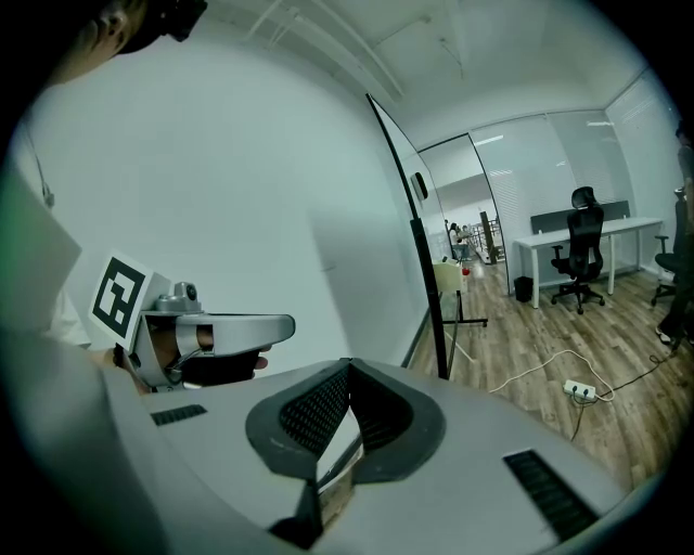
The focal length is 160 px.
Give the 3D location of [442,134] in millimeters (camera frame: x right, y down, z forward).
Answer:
(1383, -2074, 1757)

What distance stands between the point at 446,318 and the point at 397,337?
3.447 feet

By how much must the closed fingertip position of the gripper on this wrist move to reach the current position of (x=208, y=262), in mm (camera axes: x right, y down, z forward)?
(-438, -95, 322)

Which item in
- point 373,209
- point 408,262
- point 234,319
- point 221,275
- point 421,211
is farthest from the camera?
point 408,262

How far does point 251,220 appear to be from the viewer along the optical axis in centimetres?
54.5

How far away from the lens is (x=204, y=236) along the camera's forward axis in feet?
1.38

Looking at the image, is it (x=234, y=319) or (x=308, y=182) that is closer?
(x=234, y=319)

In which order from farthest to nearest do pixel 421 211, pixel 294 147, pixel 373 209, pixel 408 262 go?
1. pixel 408 262
2. pixel 373 209
3. pixel 294 147
4. pixel 421 211

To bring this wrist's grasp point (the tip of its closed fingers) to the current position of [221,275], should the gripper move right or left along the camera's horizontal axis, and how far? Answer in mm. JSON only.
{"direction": "left", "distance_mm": 406}

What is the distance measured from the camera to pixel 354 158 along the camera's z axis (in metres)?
1.19

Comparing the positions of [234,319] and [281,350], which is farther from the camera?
[281,350]

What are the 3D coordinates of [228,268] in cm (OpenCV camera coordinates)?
(-40.0, -2.6, 47.3)

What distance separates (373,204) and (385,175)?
712 mm

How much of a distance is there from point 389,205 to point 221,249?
1.59 m

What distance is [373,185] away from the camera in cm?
139.7

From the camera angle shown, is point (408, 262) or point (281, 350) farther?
point (408, 262)

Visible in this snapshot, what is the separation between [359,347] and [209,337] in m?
0.93

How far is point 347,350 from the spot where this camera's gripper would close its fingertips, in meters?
0.82

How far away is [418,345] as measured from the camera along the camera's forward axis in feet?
5.59

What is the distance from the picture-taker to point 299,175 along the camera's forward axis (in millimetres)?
739

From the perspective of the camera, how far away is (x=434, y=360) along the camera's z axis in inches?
54.41

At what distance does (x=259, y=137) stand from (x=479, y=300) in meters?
2.93

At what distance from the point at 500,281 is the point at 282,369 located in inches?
135.33

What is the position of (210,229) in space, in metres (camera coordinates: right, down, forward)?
(-0.455, -0.155, 0.438)

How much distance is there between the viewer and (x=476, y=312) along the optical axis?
179.0cm

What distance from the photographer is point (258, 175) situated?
0.57 m

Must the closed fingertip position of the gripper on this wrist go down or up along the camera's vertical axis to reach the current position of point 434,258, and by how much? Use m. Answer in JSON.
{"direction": "up", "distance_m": 0.119}
